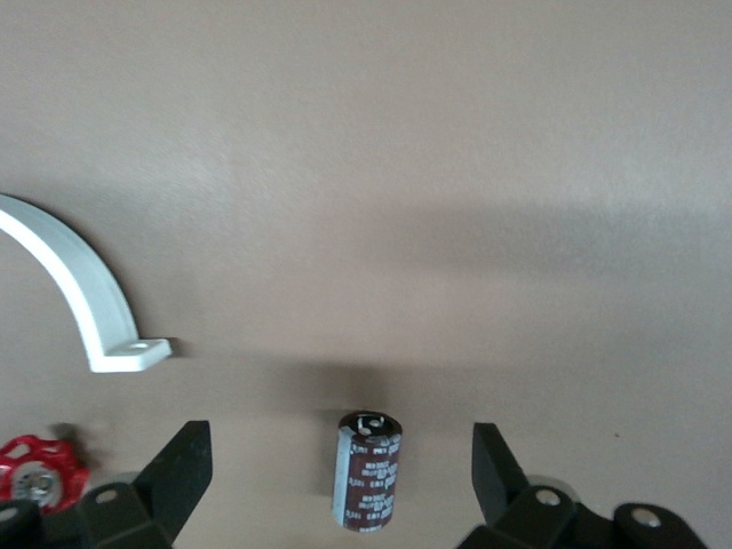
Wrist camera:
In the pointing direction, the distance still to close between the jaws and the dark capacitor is 0.030 meters.
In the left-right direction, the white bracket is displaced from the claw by 0.117 meters left.
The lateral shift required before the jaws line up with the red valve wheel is 0.146 meters left.
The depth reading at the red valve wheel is 0.209 meters.
